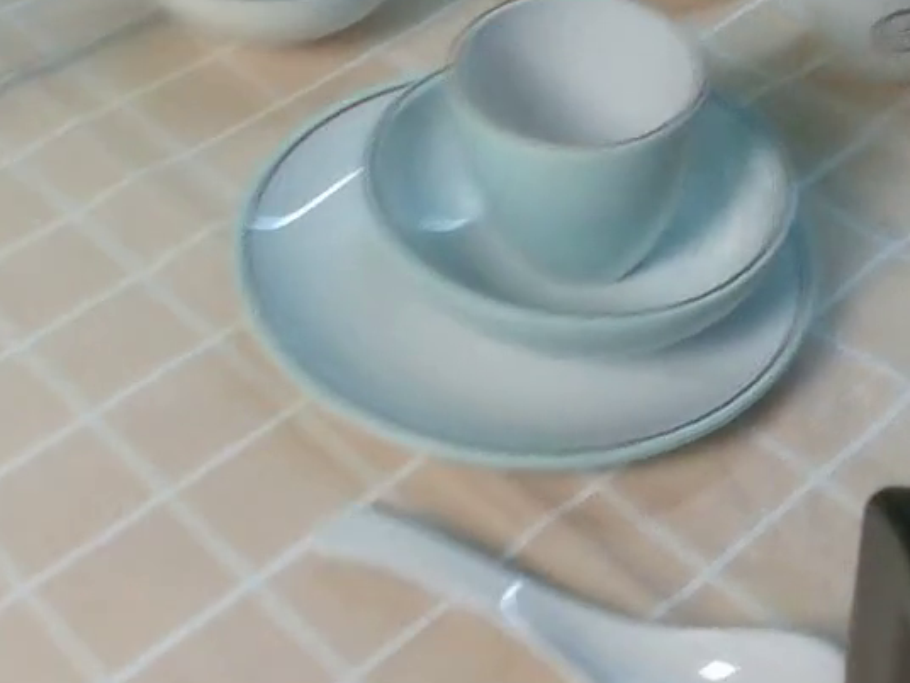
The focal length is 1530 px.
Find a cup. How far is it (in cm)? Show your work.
Position in the image: (578, 70)
Endpoints: (451, 101), (686, 162)
Apparent size = sqrt((686 - 451)**2 + (162 - 101)**2) = 243 px
Real size ~ 6.8 cm
Distance from the camera = focal length * real size / apparent size = 1530 * 6.8 / 243 = 42.8 cm
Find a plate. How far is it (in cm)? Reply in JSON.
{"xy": [481, 401], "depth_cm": 45.2}
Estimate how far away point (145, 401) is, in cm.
46.5
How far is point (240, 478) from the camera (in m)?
0.443
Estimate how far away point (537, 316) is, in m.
0.423
